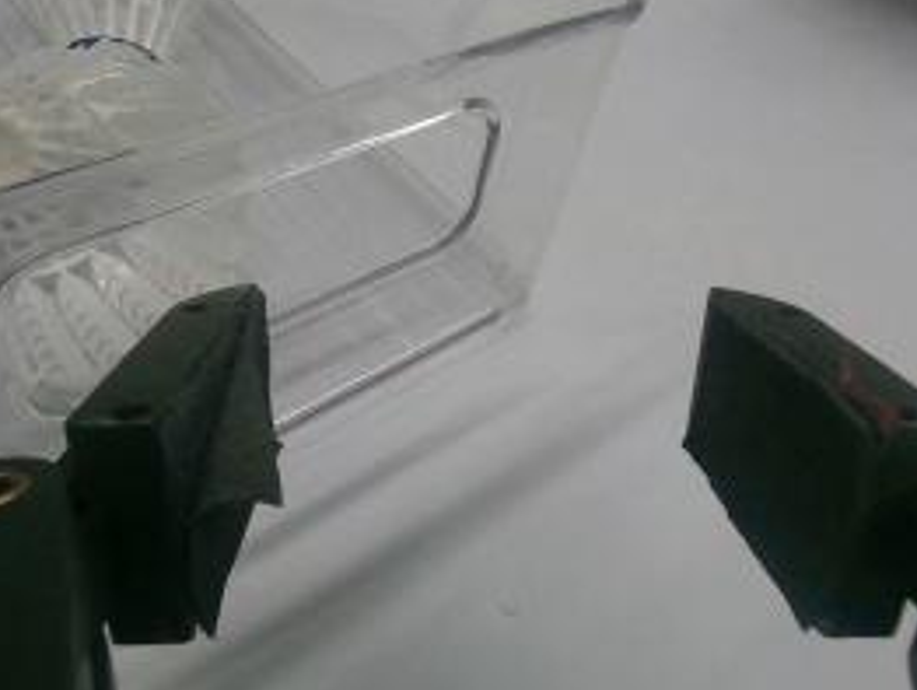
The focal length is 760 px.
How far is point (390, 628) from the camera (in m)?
0.139
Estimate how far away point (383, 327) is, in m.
0.182
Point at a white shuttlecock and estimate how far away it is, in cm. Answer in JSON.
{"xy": [127, 5], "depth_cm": 18.1}
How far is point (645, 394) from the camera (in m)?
0.185
